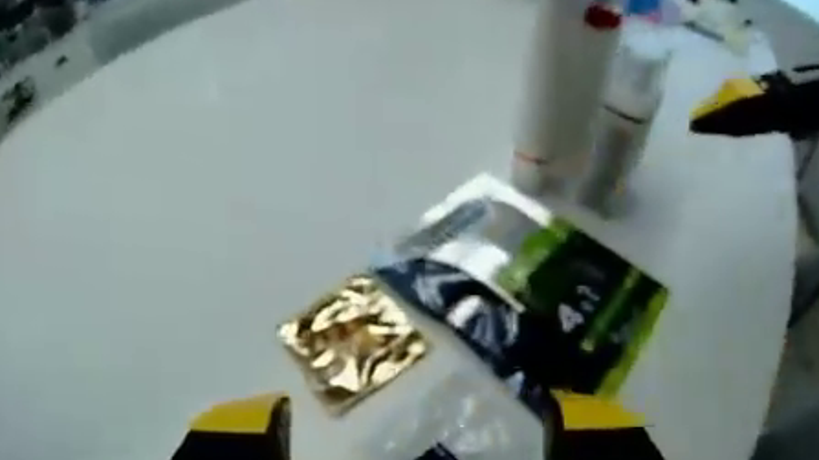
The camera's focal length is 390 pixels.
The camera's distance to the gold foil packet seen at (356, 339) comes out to 20.2 centimetres.
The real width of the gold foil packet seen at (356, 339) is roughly 6.2 centimetres.
